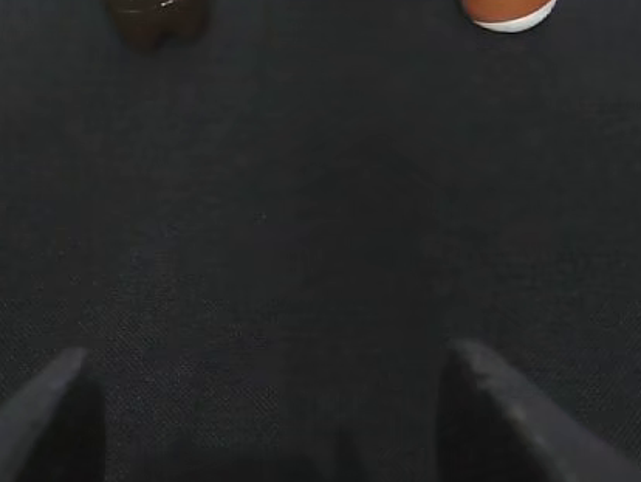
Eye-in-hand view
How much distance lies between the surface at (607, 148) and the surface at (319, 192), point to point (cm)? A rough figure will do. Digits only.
13
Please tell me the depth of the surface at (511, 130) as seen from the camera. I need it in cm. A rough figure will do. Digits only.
36
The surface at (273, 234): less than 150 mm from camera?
no
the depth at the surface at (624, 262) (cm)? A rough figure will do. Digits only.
32
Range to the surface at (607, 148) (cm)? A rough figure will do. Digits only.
35
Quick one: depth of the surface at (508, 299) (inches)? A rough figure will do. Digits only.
12
